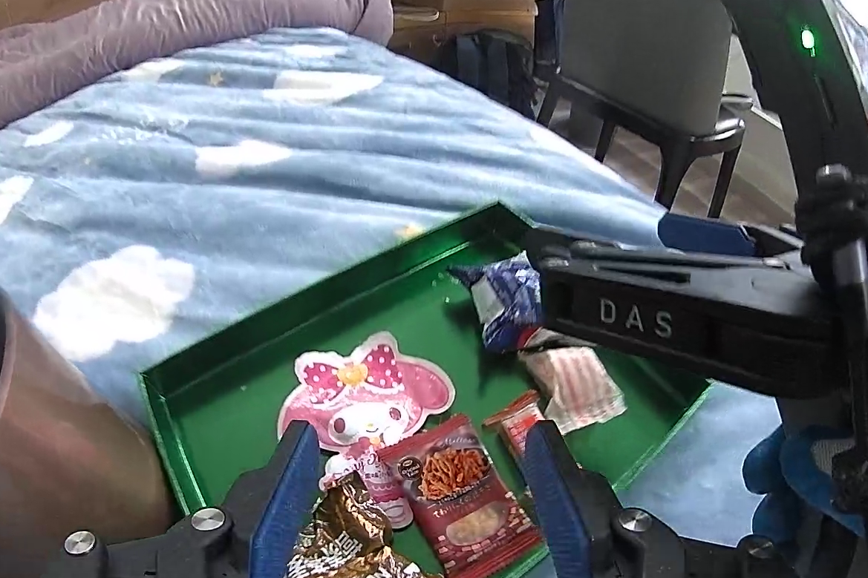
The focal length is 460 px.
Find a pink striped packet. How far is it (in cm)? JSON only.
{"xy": [580, 389], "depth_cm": 25.9}
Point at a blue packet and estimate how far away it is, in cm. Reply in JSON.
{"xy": [501, 295], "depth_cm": 28.5}
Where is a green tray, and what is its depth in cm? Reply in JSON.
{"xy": [177, 443], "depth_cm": 25.1}
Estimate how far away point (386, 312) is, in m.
0.32
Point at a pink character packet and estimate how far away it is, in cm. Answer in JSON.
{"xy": [357, 401], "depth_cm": 26.8}
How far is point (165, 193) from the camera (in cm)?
41.1
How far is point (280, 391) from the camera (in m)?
0.28
